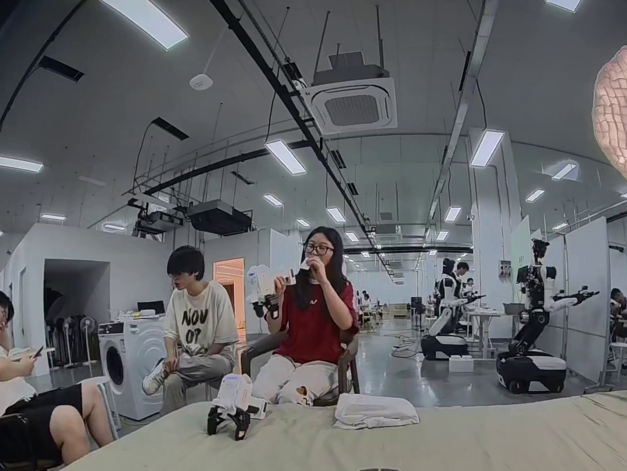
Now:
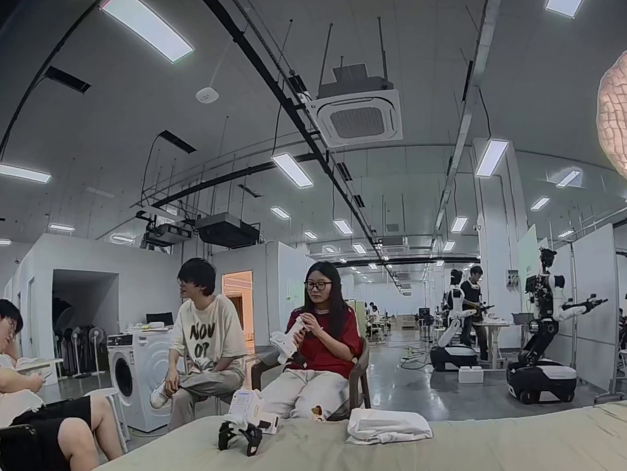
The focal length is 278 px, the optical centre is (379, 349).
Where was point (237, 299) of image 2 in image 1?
[229, 286]
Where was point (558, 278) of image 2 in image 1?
[550, 269]
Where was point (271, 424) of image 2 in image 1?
[259, 410]
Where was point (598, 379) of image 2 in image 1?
[588, 371]
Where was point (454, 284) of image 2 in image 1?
[446, 273]
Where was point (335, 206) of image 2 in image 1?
[328, 194]
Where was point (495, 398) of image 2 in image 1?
[485, 387]
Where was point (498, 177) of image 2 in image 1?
[494, 168]
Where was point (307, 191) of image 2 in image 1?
[300, 178]
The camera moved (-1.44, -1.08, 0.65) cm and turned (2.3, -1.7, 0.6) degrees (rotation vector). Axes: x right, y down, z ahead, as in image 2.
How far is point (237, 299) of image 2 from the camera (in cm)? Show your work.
In image 1: (229, 286)
Lens distortion: too large to triangulate
Estimated depth ≈ 673.5 cm
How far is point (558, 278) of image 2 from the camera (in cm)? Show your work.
In image 1: (550, 269)
Lens distortion: too large to triangulate
Estimated depth ≈ 214.5 cm
